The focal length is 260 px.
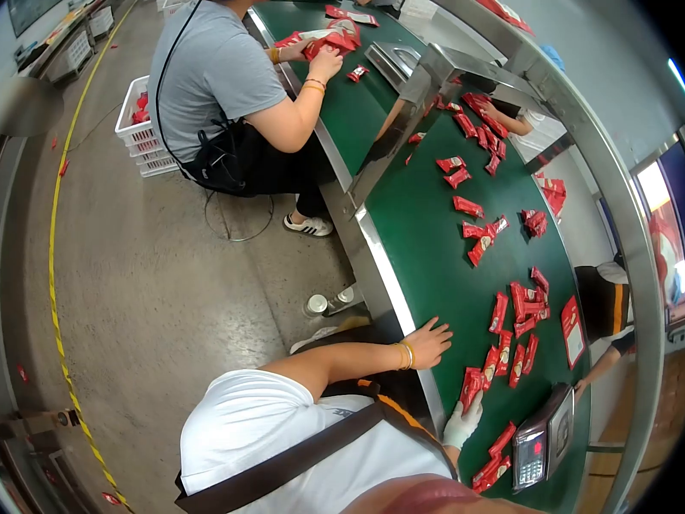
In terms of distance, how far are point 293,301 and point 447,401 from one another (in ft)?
2.642

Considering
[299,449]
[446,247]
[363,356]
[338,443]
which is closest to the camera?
[299,449]

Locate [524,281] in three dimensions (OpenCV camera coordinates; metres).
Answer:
(0.671, 0.089, 0.791)

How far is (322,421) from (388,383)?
492mm

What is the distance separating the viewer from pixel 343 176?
66.9 centimetres

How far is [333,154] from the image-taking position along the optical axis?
0.676 meters

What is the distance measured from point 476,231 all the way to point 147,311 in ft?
4.514

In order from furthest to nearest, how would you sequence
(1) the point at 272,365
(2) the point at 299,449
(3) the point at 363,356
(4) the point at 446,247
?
(4) the point at 446,247, (3) the point at 363,356, (1) the point at 272,365, (2) the point at 299,449

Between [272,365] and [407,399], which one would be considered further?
[407,399]

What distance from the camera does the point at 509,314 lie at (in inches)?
28.93

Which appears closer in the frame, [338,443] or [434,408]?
[338,443]

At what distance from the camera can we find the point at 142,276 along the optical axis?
39.14 inches

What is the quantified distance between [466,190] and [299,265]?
79.8 cm

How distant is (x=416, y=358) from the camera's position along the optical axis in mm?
538

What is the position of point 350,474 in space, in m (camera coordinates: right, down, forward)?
(0.012, 0.183, 0.165)

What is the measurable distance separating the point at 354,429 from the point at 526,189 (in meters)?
1.217

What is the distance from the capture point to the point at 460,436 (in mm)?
487

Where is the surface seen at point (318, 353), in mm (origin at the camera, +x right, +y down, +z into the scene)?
(-38, 163, 422)

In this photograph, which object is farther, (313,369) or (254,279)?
(254,279)

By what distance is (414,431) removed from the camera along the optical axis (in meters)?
0.278

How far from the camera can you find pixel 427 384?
56.7 cm

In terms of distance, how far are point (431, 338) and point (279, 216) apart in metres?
0.966

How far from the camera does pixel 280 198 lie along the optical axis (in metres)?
1.321
